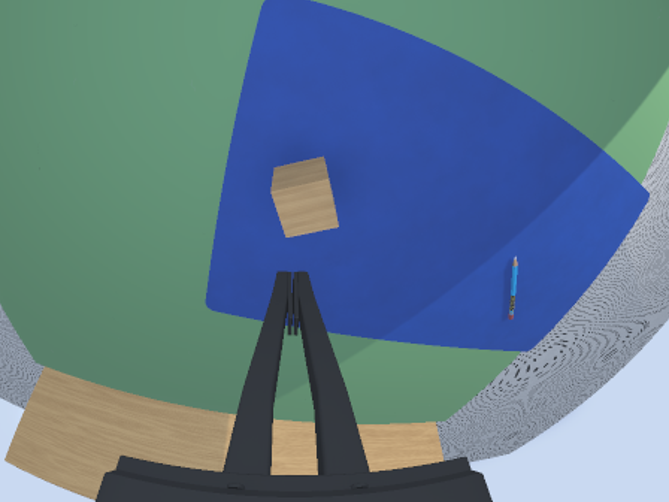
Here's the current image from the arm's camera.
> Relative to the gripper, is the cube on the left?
no
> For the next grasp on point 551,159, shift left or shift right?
right
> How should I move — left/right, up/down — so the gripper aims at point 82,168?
left: 22.0 cm / up: 3.6 cm
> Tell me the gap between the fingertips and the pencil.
approximately 36.9 cm
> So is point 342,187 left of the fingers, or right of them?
right
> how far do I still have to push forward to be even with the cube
approximately 9.6 cm
